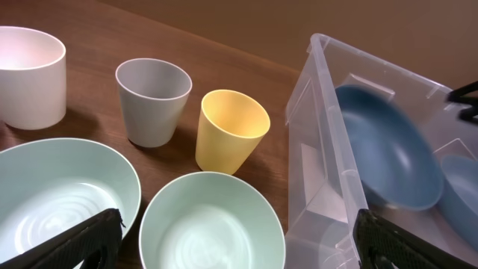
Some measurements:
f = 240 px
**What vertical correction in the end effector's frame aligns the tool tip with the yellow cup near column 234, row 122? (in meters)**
Move 0.046 metres down.

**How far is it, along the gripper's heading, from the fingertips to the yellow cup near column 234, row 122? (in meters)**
0.207 metres more.

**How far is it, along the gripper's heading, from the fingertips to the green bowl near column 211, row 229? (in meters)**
0.106 metres more.

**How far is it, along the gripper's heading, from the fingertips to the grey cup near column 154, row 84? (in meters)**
0.220 metres more.

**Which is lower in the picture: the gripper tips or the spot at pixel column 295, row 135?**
The gripper tips are lower in the picture.

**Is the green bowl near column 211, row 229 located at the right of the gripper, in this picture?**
No

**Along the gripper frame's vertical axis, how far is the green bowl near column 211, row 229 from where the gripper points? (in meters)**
0.119 metres down in the wrist view.

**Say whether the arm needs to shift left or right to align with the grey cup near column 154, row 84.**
Confirmed: left.

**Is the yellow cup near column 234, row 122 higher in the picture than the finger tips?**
Yes.

